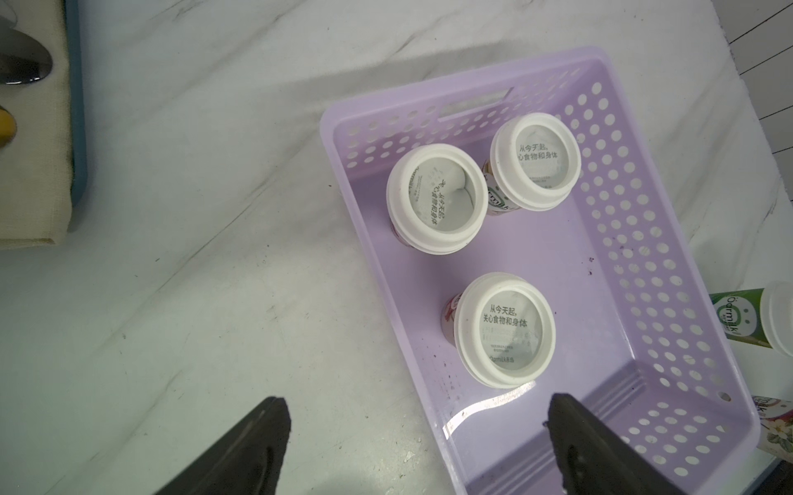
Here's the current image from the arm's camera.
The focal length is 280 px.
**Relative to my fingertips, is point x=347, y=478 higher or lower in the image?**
Point x=347, y=478 is lower in the image.

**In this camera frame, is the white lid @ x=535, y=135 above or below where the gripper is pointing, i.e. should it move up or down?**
To face the white lid @ x=535, y=135 head-on, the arm should shift in its camera frame up.

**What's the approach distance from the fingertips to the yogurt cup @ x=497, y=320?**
The fingertips would come level with the yogurt cup @ x=497, y=320 after a forward move of 0.083 m.

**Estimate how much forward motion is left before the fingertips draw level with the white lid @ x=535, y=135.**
The approach-axis offset between the TCP and the white lid @ x=535, y=135 is 0.158 m.

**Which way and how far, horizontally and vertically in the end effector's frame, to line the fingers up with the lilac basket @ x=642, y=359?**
Aligning the claw with the lilac basket @ x=642, y=359 in the gripper's own frame takes 0.251 m to the right and 0.147 m down.

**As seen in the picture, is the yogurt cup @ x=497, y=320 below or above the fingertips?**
The yogurt cup @ x=497, y=320 appears above the fingertips in the picture.

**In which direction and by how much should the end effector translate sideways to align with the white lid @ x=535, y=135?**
I need to move sideways to line up with the white lid @ x=535, y=135, and the move is 0.094 m to the right.

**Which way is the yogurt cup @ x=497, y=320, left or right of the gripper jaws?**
To line up with the yogurt cup @ x=497, y=320, the gripper must shift right.

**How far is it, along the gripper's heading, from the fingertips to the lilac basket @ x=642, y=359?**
Moving straight along its axis, the tool tip reaches the level of the lilac basket after 0.154 m.

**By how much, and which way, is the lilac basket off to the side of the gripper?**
The off-center distance of the lilac basket from the gripper centerline is 0.251 m to the right.

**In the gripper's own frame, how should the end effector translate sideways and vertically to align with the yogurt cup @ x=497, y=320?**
The in-plane displacement from the gripper axis to the yogurt cup @ x=497, y=320 amounts to 0.059 m to the right and 0.036 m down.

